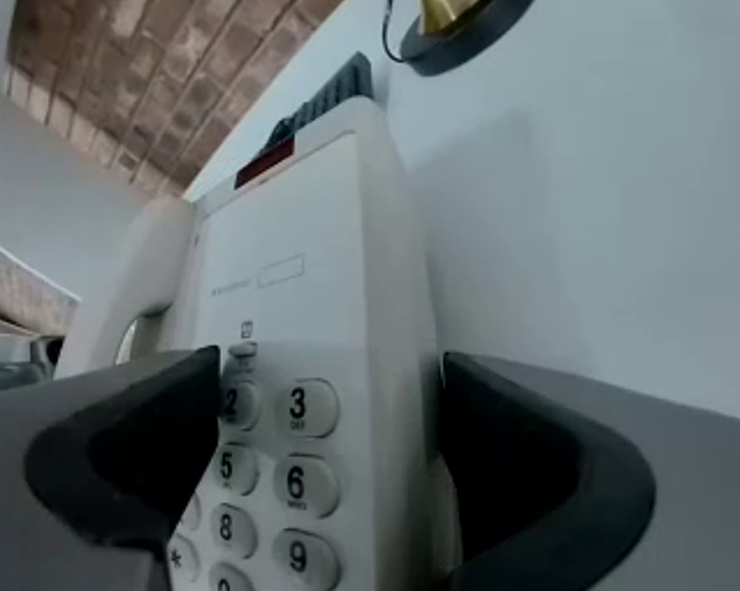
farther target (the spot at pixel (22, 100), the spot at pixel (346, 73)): the spot at pixel (22, 100)
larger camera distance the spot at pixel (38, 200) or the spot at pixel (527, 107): the spot at pixel (38, 200)
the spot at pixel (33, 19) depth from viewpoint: 13 inches
